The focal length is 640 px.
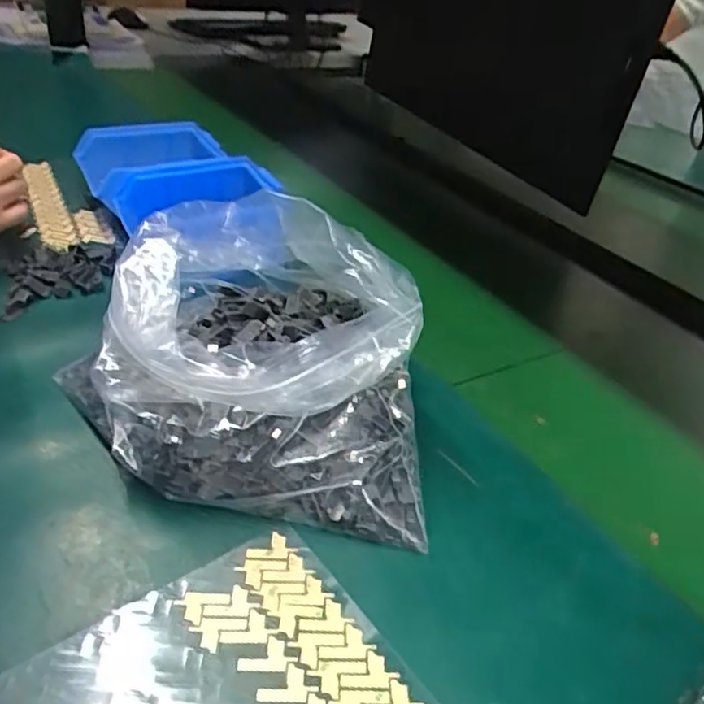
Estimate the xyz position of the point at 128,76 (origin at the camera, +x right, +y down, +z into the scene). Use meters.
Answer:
(-0.382, -0.471, 1.092)

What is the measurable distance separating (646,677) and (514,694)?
6.7 centimetres

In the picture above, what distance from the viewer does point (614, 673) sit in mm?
307

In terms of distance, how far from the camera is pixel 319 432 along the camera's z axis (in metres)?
0.370

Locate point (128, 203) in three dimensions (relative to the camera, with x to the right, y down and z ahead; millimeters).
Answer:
(-210, -139, 600)

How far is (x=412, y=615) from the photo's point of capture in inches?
12.65

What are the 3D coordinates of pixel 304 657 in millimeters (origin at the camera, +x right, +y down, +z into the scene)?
(-22, 143, 299)

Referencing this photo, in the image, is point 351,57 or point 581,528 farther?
point 351,57

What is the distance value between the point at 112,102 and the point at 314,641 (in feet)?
3.393

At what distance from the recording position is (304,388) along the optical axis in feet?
1.111

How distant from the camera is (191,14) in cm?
139.5

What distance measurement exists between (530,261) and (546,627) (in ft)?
1.709

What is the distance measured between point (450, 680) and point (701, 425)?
0.333 metres

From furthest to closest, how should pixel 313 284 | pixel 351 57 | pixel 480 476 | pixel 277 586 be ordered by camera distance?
pixel 351 57
pixel 313 284
pixel 480 476
pixel 277 586

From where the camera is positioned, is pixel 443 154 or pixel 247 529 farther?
pixel 443 154

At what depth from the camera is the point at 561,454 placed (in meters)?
0.438

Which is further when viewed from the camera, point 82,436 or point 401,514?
point 82,436

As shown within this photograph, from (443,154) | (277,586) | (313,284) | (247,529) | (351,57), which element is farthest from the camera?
(351,57)

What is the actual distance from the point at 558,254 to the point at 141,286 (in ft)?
1.667

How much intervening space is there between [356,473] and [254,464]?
5.8 centimetres

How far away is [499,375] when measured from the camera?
506 millimetres

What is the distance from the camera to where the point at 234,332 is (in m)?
0.399

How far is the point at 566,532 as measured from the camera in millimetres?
379
